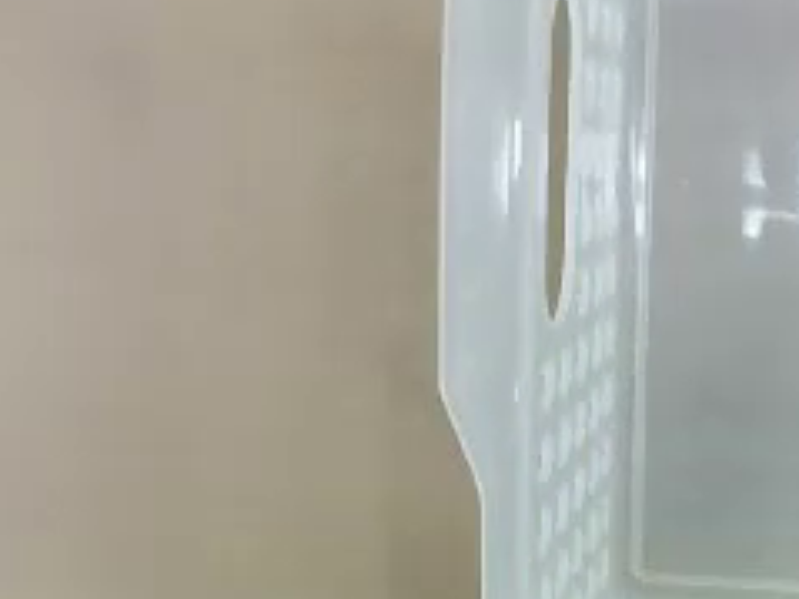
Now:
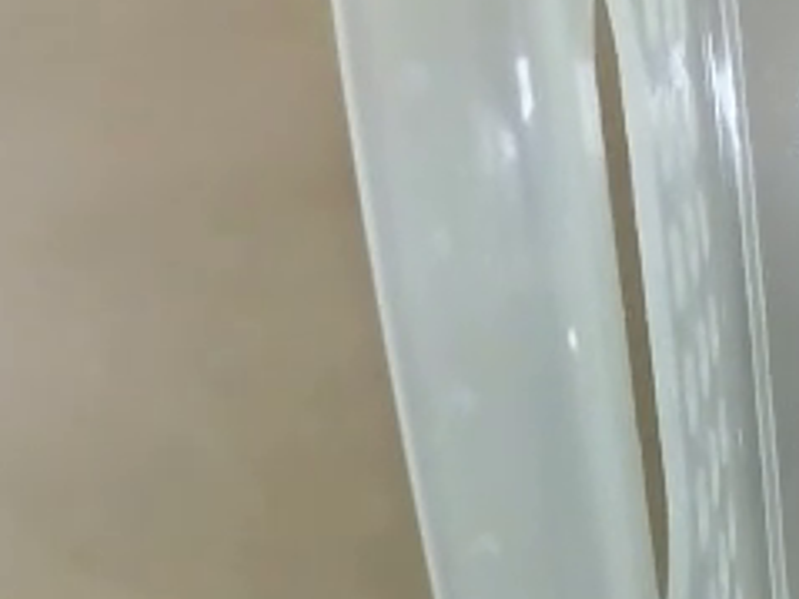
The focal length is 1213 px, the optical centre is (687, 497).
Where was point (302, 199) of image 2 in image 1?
[384, 112]
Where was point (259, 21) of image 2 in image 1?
[376, 1]
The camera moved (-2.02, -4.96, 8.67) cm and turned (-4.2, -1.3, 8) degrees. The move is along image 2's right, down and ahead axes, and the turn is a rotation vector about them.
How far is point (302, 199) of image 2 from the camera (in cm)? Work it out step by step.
Match in image 1: (384, 112)
Lens distortion: too large to triangulate
Estimated depth ≈ 14.4 cm
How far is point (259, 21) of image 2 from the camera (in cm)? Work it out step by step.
Match in image 1: (376, 1)
Lens distortion: too large to triangulate
Estimated depth ≈ 13.6 cm
